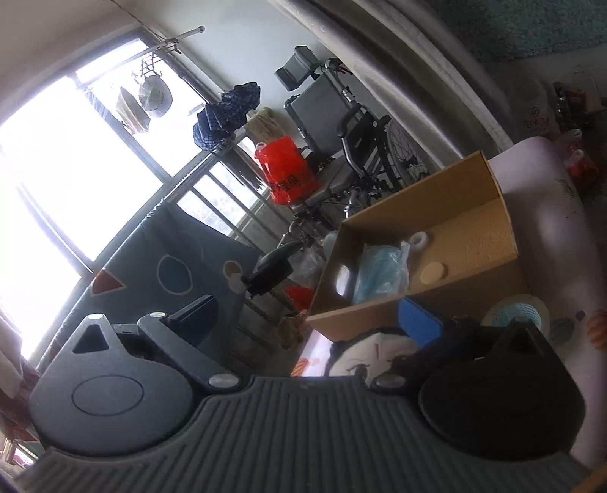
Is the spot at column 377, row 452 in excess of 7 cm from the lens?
No.

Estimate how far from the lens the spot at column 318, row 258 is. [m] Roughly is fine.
Around 1.80 m.

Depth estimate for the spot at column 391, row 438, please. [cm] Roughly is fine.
Around 4 cm.

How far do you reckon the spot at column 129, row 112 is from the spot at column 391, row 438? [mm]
Around 2085 mm.

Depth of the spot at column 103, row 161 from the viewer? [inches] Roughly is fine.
Around 60 in.

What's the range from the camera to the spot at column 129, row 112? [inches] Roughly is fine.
Around 60 in.

